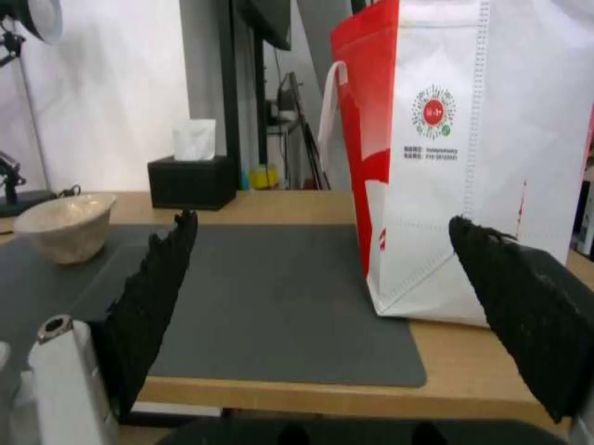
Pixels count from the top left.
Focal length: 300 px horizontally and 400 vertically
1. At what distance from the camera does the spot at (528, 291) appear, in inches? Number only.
3.5
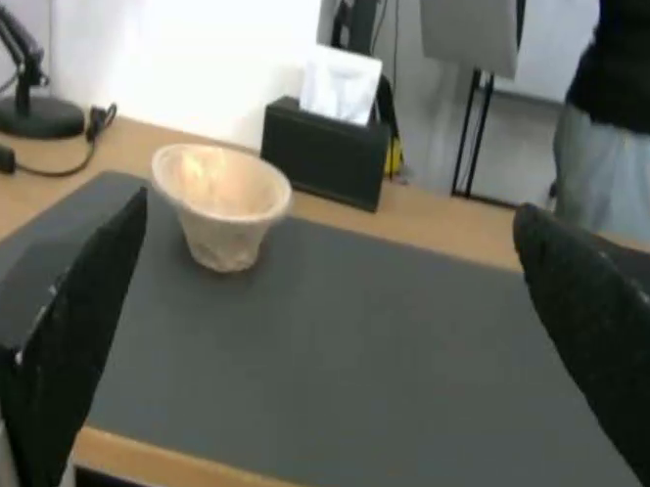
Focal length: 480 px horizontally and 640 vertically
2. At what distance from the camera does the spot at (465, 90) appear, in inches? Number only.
124.0
